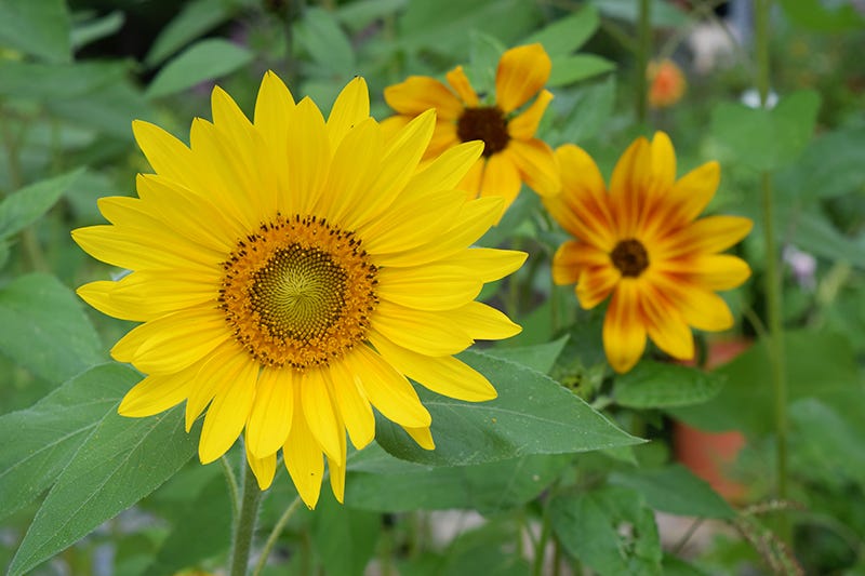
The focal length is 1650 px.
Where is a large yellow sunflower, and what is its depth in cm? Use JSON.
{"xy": [300, 280], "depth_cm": 57.8}
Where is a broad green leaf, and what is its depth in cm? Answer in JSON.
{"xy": [505, 420], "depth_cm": 55.3}
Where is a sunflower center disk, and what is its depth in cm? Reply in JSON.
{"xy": [298, 292], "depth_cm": 57.5}
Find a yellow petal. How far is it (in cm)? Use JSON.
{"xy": [437, 372], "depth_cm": 54.5}
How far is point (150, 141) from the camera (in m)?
0.53
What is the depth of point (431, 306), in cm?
54.8
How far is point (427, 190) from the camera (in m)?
0.55
